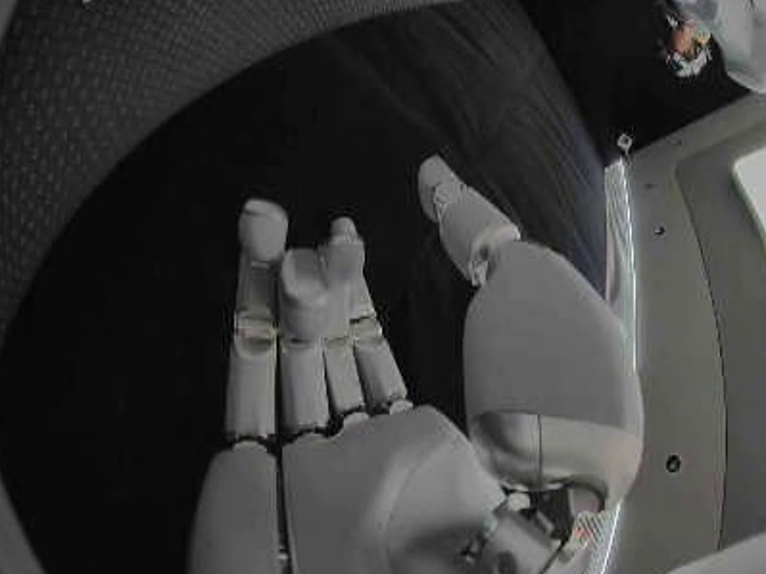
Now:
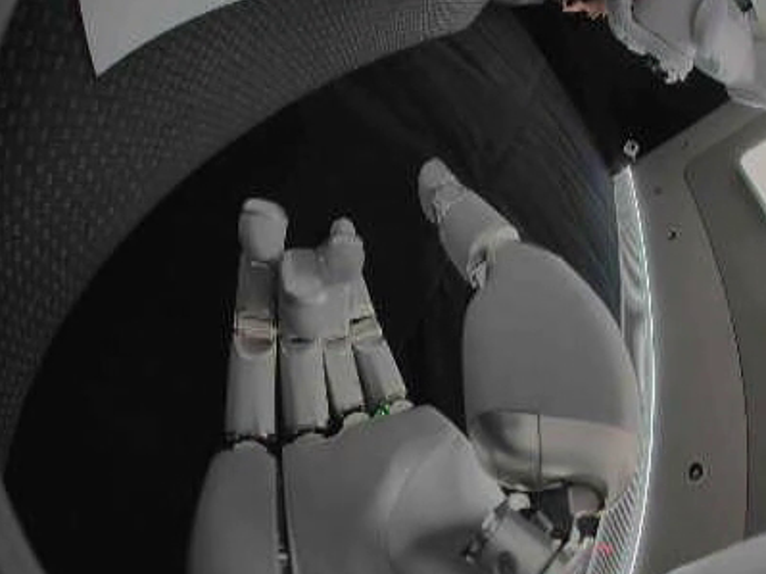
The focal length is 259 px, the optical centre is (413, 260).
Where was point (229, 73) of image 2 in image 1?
[216, 13]
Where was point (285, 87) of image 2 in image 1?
[273, 35]
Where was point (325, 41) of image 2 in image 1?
out of view
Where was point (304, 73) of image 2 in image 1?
[293, 23]
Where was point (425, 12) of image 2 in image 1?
out of view
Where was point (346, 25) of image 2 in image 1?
out of view
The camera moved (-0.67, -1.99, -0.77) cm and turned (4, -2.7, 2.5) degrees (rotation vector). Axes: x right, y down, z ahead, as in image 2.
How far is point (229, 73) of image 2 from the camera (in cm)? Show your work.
Match in image 1: (216, 13)
Lens distortion: too large to triangulate
Estimated depth ≈ 16.8 cm
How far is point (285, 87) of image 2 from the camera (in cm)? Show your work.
Match in image 1: (273, 35)
Lens distortion: too large to triangulate
Estimated depth ≈ 25.4 cm
